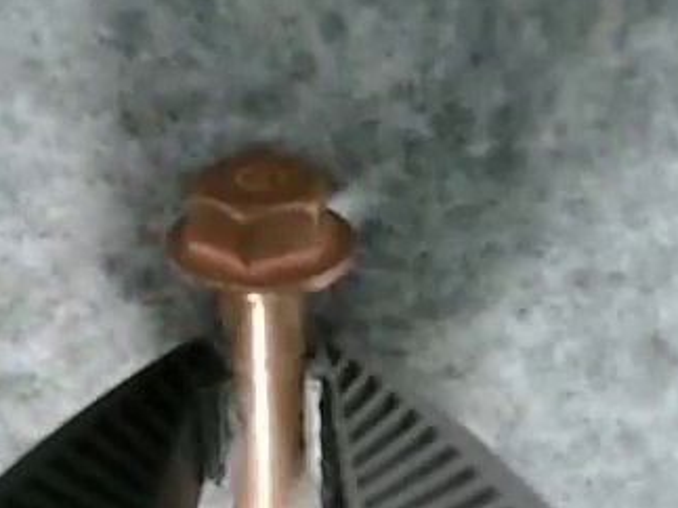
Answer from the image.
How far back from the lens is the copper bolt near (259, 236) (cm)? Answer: 10.9 centimeters
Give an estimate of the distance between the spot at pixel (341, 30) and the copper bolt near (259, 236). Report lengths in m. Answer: 0.030 meters
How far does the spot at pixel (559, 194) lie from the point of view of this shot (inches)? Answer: 5.1 inches
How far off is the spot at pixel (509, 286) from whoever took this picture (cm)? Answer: 13.5 centimeters
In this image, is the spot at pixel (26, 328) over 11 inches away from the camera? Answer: no
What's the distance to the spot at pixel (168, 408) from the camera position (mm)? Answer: 113 millimeters
